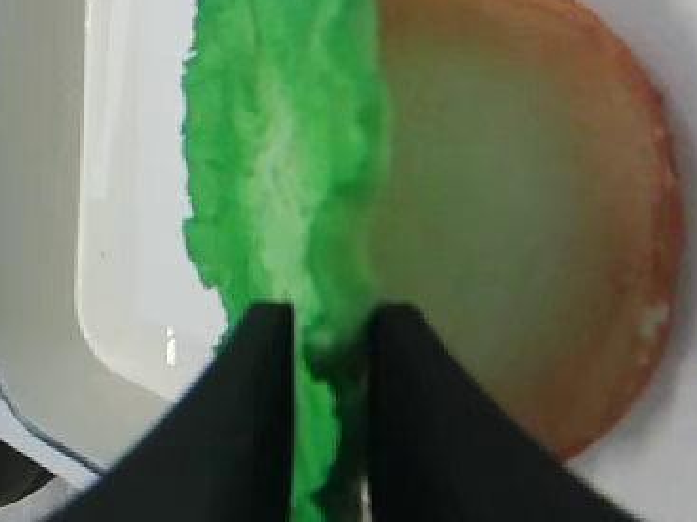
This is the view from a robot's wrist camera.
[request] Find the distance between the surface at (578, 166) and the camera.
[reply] Roughly 6.1 in from the viewpoint.
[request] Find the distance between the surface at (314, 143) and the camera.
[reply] Roughly 4.7 in from the viewpoint.
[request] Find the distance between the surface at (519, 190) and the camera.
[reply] Roughly 6.2 in from the viewpoint.
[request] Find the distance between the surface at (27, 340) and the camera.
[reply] Roughly 10.2 in from the viewpoint.
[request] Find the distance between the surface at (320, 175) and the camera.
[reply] Roughly 4.6 in from the viewpoint.
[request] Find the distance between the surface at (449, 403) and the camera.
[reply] Roughly 3.7 in from the viewpoint.
